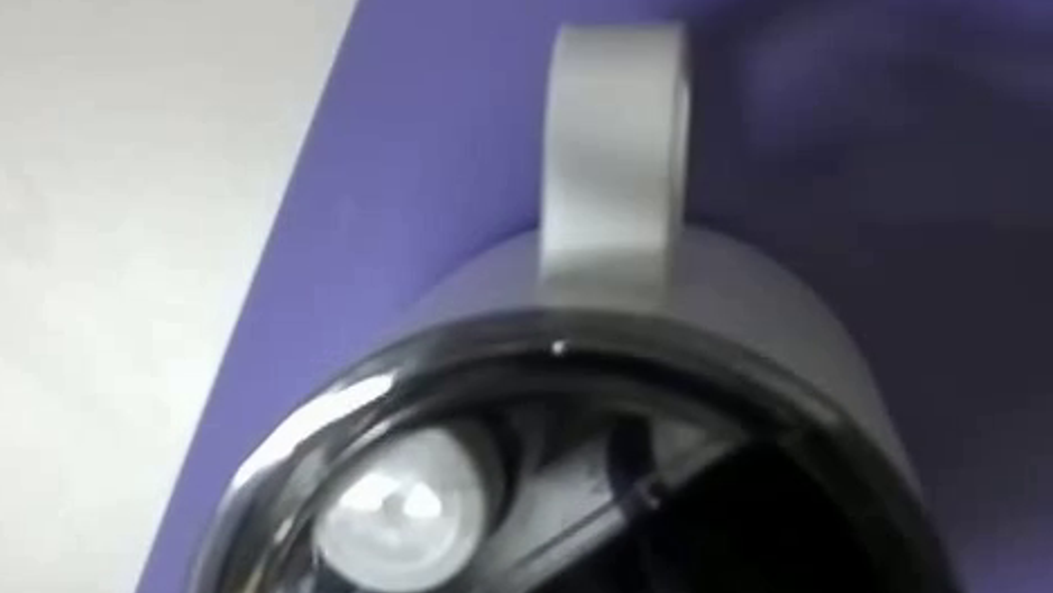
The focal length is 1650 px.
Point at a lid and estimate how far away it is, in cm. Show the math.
Position in the image: (562, 495)
Endpoints: (193, 589), (897, 467)
Apparent size = √((897 − 193)² + (589 − 467)²) = 714 px
Real size ≈ 7.6 cm
Distance from the camera = focal length × real size ÷ apparent size = 1650 × 7.6 ÷ 714 = 17.6 cm
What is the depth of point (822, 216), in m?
0.256
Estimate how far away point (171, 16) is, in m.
0.266
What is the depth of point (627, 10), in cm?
25.4
